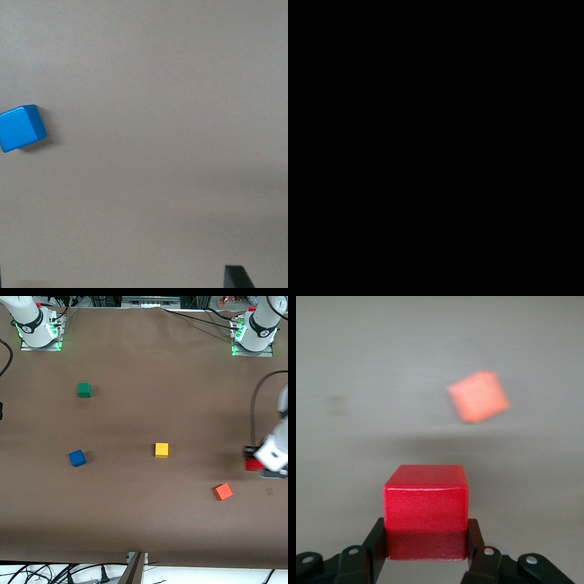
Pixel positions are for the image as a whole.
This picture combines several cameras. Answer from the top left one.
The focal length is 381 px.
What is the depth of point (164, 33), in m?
0.523
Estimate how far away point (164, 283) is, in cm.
56.8
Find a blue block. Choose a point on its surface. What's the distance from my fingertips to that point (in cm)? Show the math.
Where the fingertips would meet: at (116, 274), depth ≈ 16.4 cm
Blue block: at (19, 128), depth ≈ 49.0 cm
Ahead = object depth - fingertip depth = 49.0 - 16.4 = 32.6 cm
Right of the fingertips ≈ -14.8 cm
Down from the fingertips ≈ -7.0 cm
Distance = √(ahead² + right² + down²) = √(32.6² + (-14.8)² + (-7.0)²) = 36.5 cm
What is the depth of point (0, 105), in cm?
53.7
